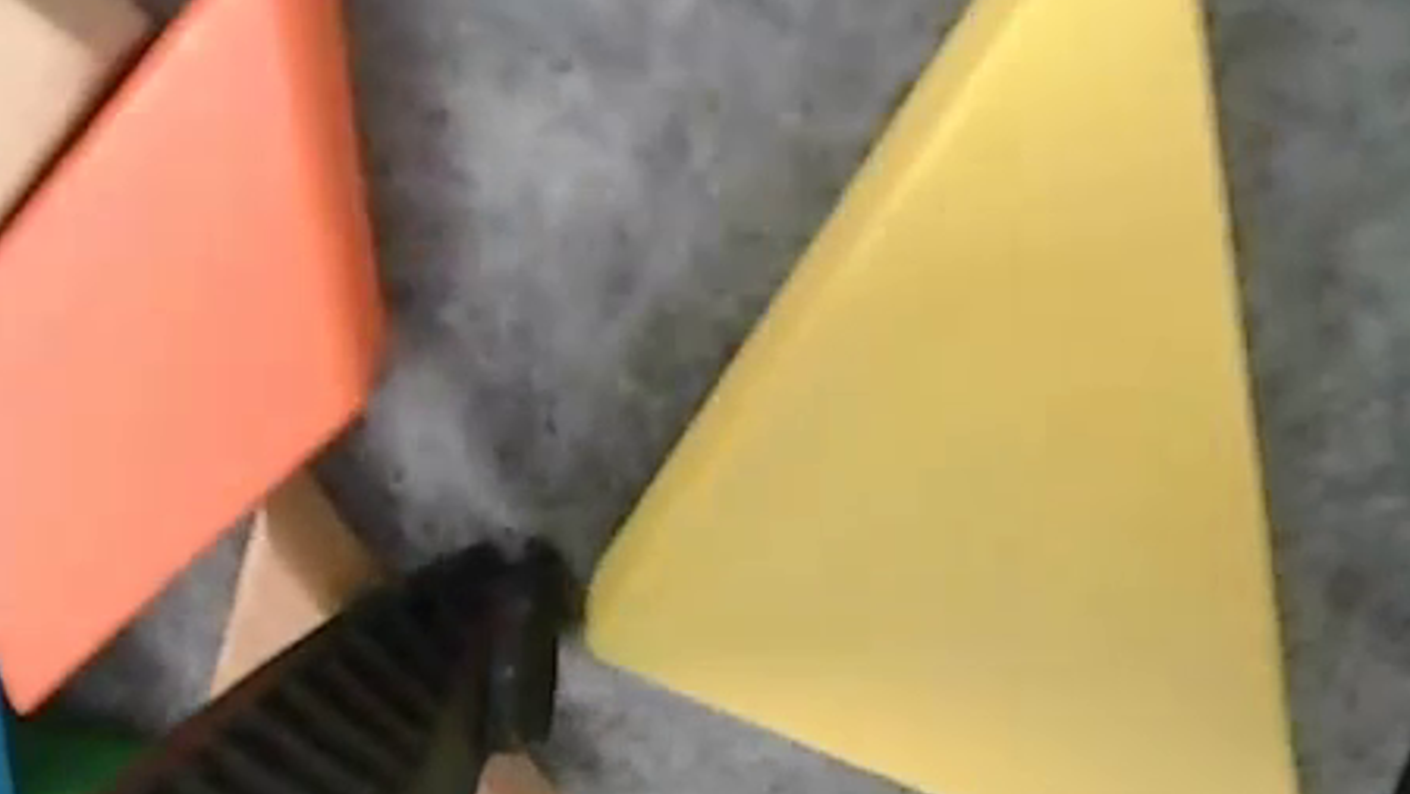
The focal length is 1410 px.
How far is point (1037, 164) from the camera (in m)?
0.08
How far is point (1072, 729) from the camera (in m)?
0.11
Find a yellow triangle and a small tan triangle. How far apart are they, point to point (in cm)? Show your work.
Yellow triangle: at (997, 472), depth ≈ 9.7 cm
Small tan triangle: at (296, 585), depth ≈ 11.0 cm
Gap across the image ≈ 5.2 cm
Depth gap = 11.0 - 9.7 = 1.3 cm
Distance = √(gap across the image² + depth gap²) = √(5.2² + 1.3²) = 5.4 cm
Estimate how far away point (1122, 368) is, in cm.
9.1
